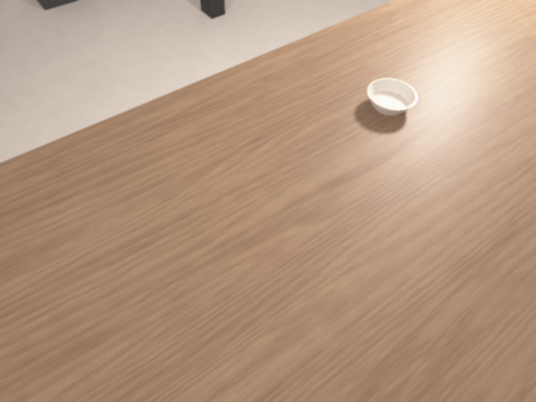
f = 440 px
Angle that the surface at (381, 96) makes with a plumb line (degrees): 89
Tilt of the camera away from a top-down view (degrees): 38
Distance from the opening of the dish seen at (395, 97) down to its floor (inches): 0.5
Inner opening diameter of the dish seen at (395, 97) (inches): 2.4
